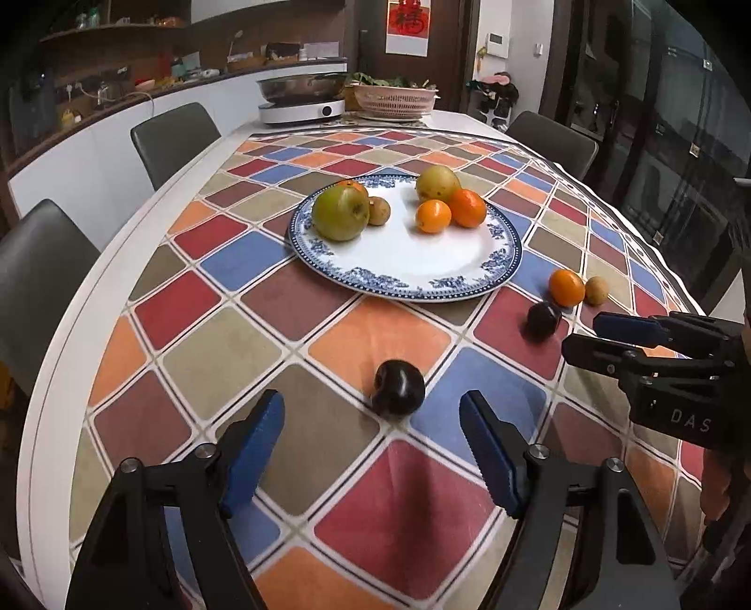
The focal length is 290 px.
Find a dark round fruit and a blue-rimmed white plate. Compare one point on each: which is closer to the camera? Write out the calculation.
Dark round fruit: at (400, 384), depth ≈ 13.6 cm
Blue-rimmed white plate: at (392, 261), depth ≈ 22.6 cm
Comparison: 13.6 < 22.6
Closer: dark round fruit
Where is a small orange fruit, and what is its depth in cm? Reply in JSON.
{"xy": [434, 215], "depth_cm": 24.2}
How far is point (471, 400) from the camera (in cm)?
10.7
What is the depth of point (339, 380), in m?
0.161
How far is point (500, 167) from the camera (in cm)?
43.8
